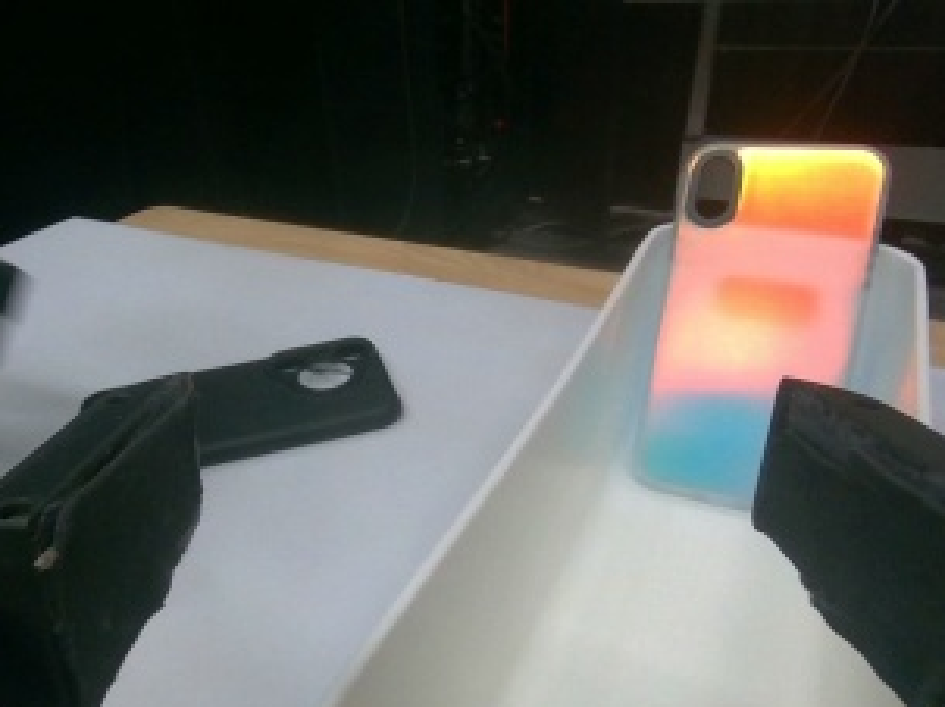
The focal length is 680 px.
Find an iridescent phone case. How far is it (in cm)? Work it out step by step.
Location: (780, 204)
Opposite edges: (729, 501), (789, 147)
Span in the image = sqrt((789 - 729)^2 + (501 - 147)^2) = 359 px
True span ≈ 14.4 cm
Distance = focal length * true span / span in the image = 680 * 14.4 / 359 = 27.3 cm
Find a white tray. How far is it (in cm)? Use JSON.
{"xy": [605, 624], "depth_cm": 23.9}
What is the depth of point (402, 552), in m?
0.275
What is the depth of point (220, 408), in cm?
35.3
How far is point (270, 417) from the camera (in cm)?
34.2
